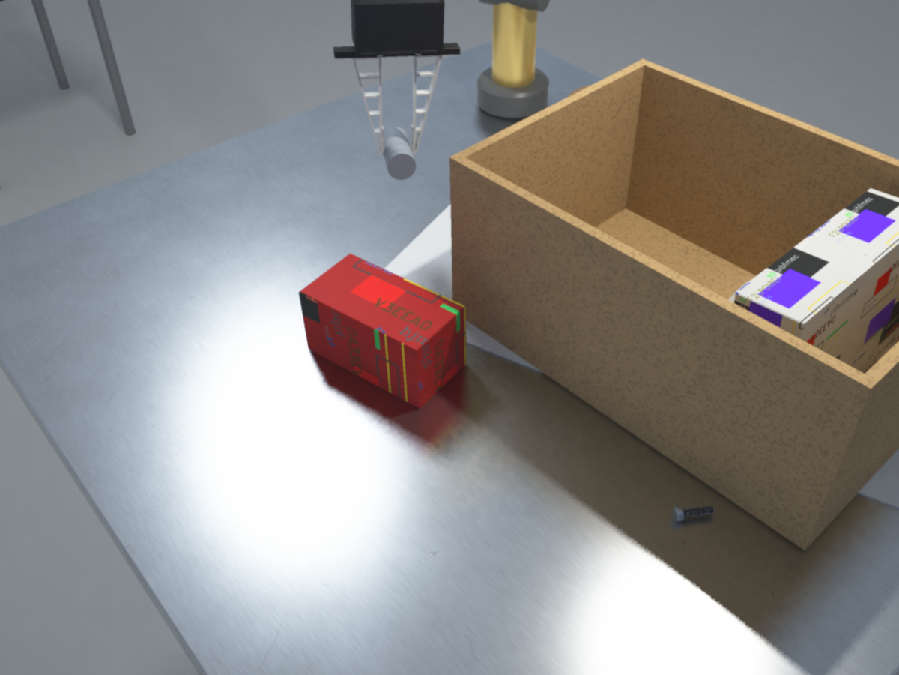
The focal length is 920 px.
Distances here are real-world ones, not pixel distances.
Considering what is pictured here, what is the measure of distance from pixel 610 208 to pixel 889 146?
5.683ft

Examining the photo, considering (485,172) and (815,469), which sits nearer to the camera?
(815,469)

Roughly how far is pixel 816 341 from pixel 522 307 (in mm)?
246

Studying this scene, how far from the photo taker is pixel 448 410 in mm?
795

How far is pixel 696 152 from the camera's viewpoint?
0.900 metres

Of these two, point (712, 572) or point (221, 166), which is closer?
point (712, 572)

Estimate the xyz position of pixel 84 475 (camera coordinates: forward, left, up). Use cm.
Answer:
(74.9, 29.7, -11.2)

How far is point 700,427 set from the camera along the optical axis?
0.702 metres

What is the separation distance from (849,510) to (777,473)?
0.092 metres

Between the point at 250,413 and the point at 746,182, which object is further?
the point at 746,182

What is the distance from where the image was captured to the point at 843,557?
2.225 ft

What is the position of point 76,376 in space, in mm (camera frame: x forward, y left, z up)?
(835, 338, -35)

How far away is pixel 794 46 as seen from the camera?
2.818 meters

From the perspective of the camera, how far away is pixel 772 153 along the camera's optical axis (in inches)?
32.92

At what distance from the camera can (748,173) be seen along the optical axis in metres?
0.866

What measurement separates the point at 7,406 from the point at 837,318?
1.558m

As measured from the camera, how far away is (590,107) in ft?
2.847
